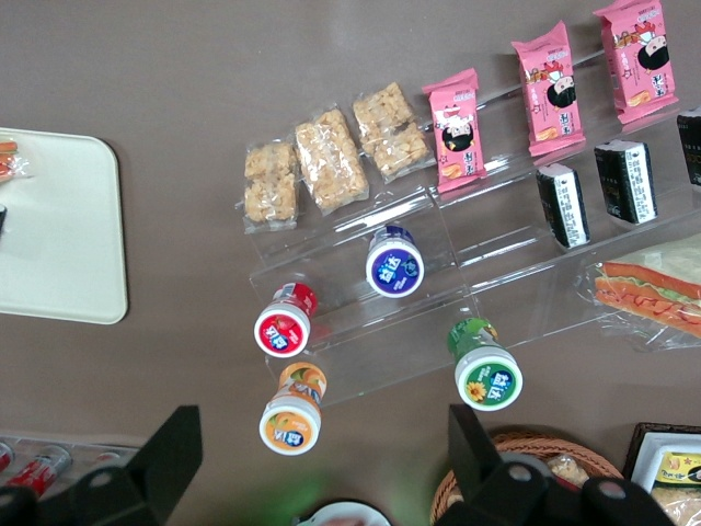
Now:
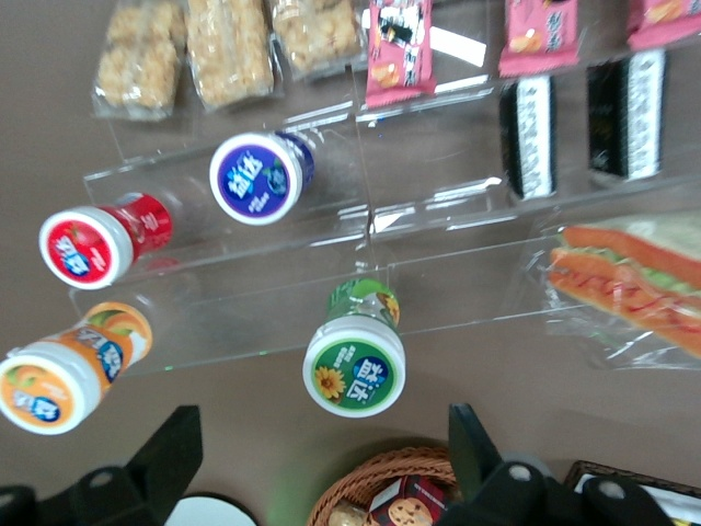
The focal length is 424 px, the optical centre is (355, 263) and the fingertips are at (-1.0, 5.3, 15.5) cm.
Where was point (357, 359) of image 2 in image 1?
[492, 374]
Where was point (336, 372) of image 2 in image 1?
[480, 383]
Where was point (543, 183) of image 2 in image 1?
[581, 236]
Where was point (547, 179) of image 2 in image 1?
[583, 233]
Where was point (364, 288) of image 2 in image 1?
[475, 326]
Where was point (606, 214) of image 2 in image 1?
[627, 248]
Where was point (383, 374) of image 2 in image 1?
[509, 380]
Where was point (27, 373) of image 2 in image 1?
[283, 417]
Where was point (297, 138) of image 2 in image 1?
[401, 228]
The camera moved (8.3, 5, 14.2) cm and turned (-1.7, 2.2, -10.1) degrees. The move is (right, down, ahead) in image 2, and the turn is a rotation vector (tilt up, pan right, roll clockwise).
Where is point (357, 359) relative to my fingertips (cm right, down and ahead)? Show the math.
Match in image 1: (492, 374)
Lens distortion: small
Corrected for the turn = (492, 374) rotated by (1.7, -2.2, 10.1) degrees = (453, 380)
Shift in x = 453 - 357 = 96 px
Pixels from centre = 453 - 355 = 98 px
Depth = (focal length * move right - pixels from centre * move ahead) / shift = (424 * 8.3 - 98 * 14.2) / 96 = (3519.2 - 1391.6) / 96 = 2127.6 / 96 = 22.2 cm
Right of the camera = (x - centre x) * depth / focal length = (357 - 355) * 22.2 / 424 = 0.1 cm
Down from the camera = (y - centre y) * depth / focal length = (359 - 263) * 22.2 / 424 = 5.0 cm
Offset = (right, down, depth) - fingertips = (0.1, 5.0, 22.2) - (-1.0, 5.3, 15.5) = (1.1, -0.3, 6.7) cm
If I closed now, would that point be between the fingertips? no
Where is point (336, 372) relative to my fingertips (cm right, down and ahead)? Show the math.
Match in image 1: (480, 383)
Lens distortion: small
Corrected for the turn = (480, 383) rotated by (1.7, -2.2, 10.1) degrees = (440, 387)
Shift in x = 440 - 336 = 104 px
Pixels from centre = 440 - 355 = 85 px
Depth = (focal length * move right - pixels from centre * move ahead) / shift = (424 * 8.3 - 85 * 14.2) / 104 = (3519.2 - 1207) / 104 = 2312.2 / 104 = 22.2 cm
Right of the camera = (x - centre x) * depth / focal length = (336 - 355) * 22.2 / 424 = -1.0 cm
Down from the camera = (y - centre y) * depth / focal length = (372 - 263) * 22.2 / 424 = 5.7 cm
Offset = (right, down, depth) - fingertips = (-1.0, 5.7, 22.2) - (-1.0, 5.3, 15.5) = (0.0, 0.4, 6.7) cm
If I closed now, would that point be between the fingertips? no
